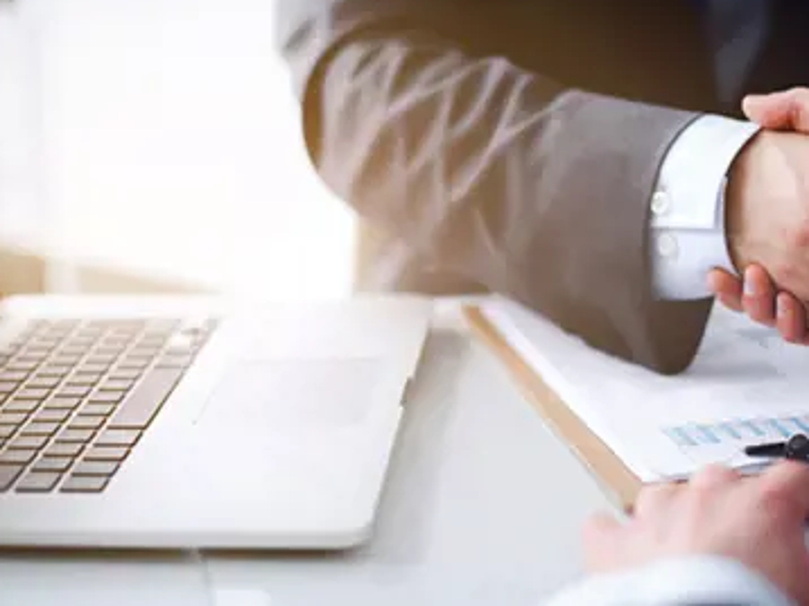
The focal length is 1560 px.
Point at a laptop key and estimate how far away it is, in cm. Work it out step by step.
Pixel: (145, 399)
Endpoints: (116, 428), (175, 369)
Size in the image = sqrt((175 - 116)^2 + (428 - 369)^2) = 83 px
Real size: about 3.7 cm
Depth = focal length * real size / size in the image = 1560 * 3.7 / 83 = 69.5 cm
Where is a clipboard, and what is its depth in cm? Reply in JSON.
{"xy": [627, 482], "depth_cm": 63.8}
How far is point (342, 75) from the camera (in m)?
0.876
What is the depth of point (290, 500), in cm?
60.9
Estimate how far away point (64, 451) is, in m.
0.637
